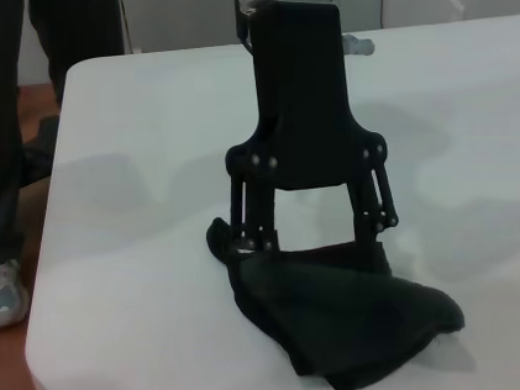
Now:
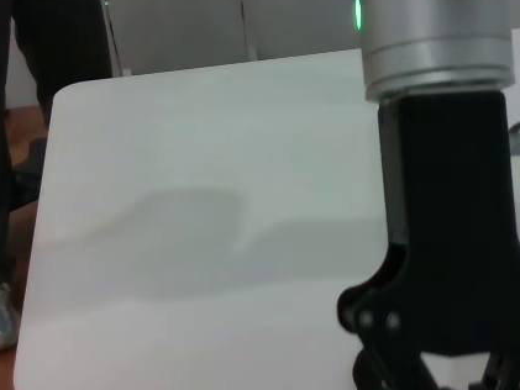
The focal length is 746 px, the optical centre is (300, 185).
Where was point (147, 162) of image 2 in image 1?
[159, 137]
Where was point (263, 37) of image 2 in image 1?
hidden
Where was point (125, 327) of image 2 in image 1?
[135, 300]
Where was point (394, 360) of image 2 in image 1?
moved
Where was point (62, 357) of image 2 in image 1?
[72, 327]
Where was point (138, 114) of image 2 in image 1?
[151, 89]
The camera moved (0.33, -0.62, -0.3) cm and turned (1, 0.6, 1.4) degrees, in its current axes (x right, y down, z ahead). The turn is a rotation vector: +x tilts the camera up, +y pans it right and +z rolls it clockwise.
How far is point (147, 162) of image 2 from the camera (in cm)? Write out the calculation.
In image 1: (159, 137)
Lens distortion: small
With the camera's turn undone = (159, 137) rotated by (-1, -0.6, -1.4) degrees = (150, 154)
Shift in y = 154 - 162 = -8 px, too small to triangulate
Estimated depth ~ 57.3 cm
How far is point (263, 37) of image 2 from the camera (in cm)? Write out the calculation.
In image 1: hidden, so can't triangulate
Estimated depth ~ 178.9 cm
